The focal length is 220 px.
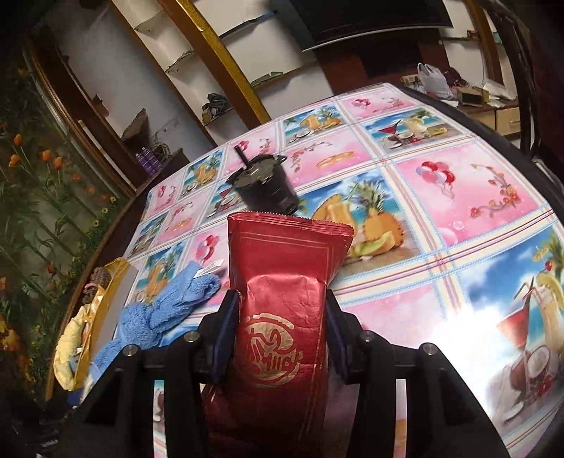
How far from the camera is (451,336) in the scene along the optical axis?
0.09m

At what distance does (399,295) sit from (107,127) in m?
1.81

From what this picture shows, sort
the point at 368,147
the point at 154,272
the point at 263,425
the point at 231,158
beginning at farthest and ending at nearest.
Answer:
the point at 231,158 > the point at 154,272 > the point at 368,147 > the point at 263,425

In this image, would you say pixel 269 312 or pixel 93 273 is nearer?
pixel 269 312

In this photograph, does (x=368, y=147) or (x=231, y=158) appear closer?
(x=368, y=147)

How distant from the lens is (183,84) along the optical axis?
111.5cm

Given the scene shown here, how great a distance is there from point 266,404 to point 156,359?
2.34 inches

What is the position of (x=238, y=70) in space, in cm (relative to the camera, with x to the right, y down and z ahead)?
(-26.4, -109.7, 108.3)

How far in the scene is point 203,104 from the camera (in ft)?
4.15

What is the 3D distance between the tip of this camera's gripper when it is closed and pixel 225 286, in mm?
102

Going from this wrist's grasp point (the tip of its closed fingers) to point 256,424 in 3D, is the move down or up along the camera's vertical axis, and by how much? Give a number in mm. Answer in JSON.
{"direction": "down", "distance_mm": 59}

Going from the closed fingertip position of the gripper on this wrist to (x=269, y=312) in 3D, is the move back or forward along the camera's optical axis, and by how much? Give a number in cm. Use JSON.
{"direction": "back", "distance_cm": 1.9}

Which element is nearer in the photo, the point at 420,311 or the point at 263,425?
the point at 263,425

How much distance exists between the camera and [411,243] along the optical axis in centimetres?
14.6

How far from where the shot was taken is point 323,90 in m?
1.23

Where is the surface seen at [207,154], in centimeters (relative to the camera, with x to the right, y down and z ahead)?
(-19.4, -22.8, 53.4)

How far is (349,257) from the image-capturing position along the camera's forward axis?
168 mm

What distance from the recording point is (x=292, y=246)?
4.90 inches

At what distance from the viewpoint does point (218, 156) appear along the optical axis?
19.58 inches

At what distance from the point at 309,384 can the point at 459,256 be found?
0.434ft

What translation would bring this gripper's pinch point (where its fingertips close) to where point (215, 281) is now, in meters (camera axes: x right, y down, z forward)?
(-0.067, 0.007, 0.086)

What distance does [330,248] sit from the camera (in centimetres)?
12.4

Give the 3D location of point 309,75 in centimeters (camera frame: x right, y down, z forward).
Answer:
(20.4, -110.6, 115.4)

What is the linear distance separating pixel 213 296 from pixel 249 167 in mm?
143

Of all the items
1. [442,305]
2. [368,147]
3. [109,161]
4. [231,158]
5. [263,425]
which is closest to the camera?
[263,425]

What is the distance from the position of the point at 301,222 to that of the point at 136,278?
364 mm

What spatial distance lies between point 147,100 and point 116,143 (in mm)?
450
